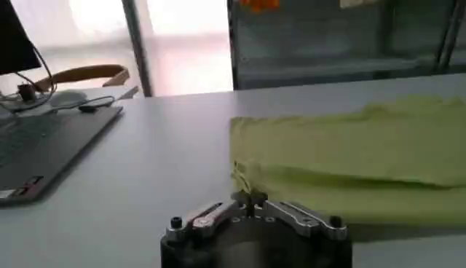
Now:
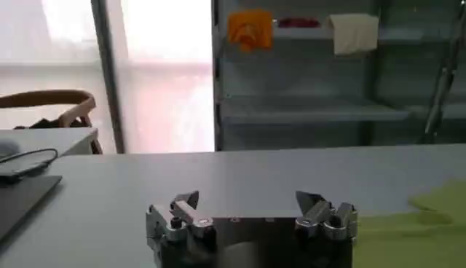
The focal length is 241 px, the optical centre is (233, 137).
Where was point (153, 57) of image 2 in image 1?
[175, 29]
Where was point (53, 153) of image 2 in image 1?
[111, 99]
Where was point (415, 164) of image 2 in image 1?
[389, 89]
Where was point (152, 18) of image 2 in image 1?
out of view
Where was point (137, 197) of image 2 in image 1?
[174, 115]
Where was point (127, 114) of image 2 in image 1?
[156, 84]
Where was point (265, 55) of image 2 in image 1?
[277, 17]
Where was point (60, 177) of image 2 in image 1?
[121, 107]
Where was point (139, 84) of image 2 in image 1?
[164, 56]
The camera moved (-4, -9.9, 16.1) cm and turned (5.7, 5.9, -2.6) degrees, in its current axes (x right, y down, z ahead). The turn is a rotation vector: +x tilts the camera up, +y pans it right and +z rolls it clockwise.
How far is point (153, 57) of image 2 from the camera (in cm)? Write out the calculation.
In image 1: (175, 29)
Lens distortion: small
Without the rotation = (175, 29) rotated by (-5.7, -5.9, 2.6) degrees = (155, 51)
Disparity in y = 51 − 57 = -6 px, too small to triangulate
Depth ≈ 153.2 cm
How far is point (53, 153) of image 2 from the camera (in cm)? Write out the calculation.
In image 1: (111, 99)
Lens distortion: small
Without the rotation = (111, 99) rotated by (-5.7, -5.9, 2.6) degrees = (81, 115)
Disparity in y = 115 − 153 = -38 px
Pixels from centre = 115 − 137 = -22 px
Depth = (focal length × move down − pixels from centre × move ahead) ÷ disparity = (241 × (-9.9) − (-22) × 16.1) ÷ (-38) = (-2385.9 − (-354.2)) ÷ (-38) = -2031.7 ÷ (-38) = 53.5 cm
